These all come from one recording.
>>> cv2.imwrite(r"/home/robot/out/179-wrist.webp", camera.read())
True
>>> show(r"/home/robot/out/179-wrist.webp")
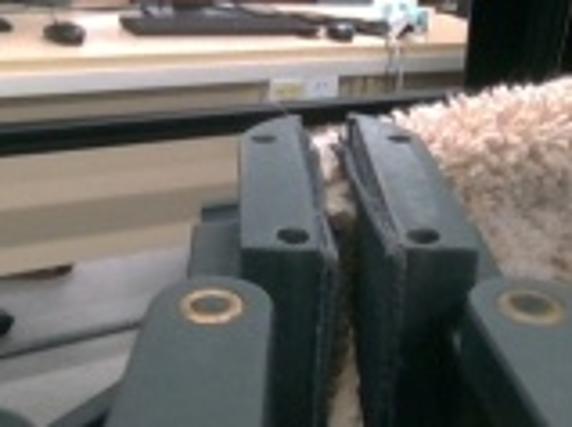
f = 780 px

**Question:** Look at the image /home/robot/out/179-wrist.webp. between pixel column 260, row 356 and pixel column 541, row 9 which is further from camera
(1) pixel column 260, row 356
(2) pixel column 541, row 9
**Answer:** (2)

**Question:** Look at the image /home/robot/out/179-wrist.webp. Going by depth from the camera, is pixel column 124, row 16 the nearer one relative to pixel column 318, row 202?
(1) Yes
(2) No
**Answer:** (2)

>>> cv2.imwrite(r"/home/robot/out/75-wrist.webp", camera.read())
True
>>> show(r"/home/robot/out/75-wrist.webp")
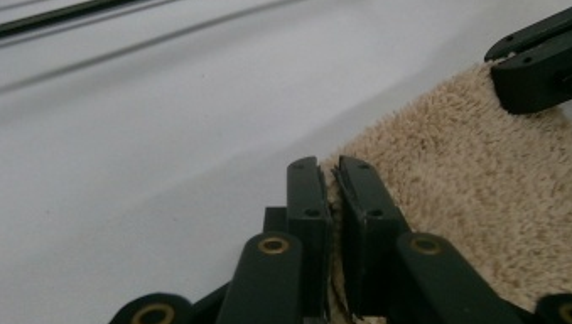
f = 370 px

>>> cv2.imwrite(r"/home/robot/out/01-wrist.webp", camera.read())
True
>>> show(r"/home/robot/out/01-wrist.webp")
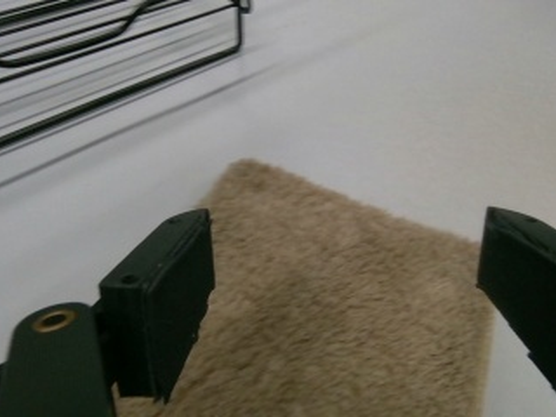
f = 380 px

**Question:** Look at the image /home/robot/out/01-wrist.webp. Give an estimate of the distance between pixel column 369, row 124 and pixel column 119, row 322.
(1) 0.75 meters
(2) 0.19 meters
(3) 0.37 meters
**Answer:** (2)

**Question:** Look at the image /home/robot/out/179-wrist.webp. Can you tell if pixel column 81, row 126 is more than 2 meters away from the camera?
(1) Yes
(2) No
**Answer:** (2)

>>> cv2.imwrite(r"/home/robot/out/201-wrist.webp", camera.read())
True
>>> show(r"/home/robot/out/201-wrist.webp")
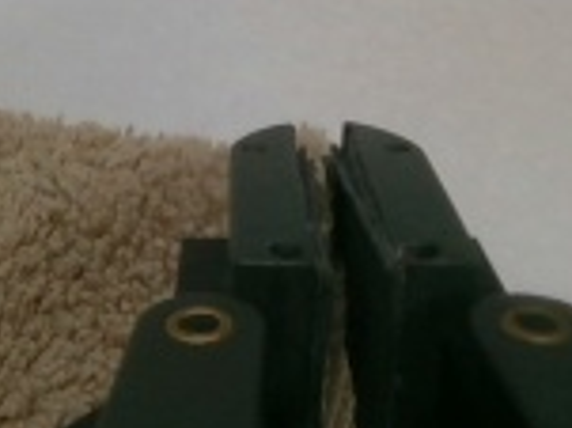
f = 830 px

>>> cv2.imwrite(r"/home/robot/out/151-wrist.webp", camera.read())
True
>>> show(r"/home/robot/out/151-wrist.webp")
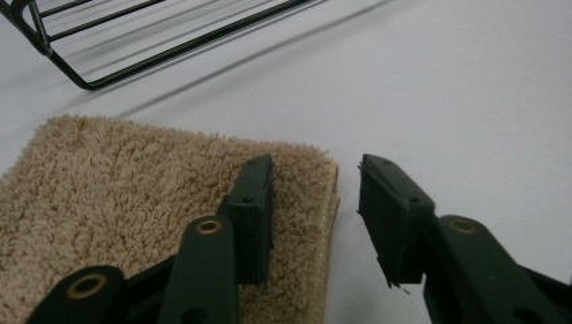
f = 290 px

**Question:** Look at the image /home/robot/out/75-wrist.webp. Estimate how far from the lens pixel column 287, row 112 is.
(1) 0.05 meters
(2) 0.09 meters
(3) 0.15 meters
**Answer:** (3)

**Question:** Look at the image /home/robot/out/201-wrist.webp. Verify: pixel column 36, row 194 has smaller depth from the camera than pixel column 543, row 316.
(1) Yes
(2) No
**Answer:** (2)

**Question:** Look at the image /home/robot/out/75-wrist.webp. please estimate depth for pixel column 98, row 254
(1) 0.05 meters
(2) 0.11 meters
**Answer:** (2)

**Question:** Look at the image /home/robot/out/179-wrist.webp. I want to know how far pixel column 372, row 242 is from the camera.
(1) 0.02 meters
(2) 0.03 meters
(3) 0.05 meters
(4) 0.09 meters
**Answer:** (4)

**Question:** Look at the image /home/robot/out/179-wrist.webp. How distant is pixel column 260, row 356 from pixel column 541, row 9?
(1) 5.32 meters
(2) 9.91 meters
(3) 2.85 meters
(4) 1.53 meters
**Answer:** (4)

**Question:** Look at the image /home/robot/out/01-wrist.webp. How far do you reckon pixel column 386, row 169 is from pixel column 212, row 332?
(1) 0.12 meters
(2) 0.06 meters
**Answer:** (1)

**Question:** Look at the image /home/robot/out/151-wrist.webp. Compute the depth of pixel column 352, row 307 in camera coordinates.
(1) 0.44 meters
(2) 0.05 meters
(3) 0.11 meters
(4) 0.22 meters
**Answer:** (3)

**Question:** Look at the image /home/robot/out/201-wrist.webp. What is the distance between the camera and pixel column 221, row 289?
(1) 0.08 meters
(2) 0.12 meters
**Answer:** (1)

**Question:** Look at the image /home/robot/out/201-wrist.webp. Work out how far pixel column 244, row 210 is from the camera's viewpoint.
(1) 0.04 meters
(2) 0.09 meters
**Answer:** (2)

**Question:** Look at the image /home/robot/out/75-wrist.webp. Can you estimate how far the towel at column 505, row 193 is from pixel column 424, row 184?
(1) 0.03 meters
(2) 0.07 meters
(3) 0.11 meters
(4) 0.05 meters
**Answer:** (1)

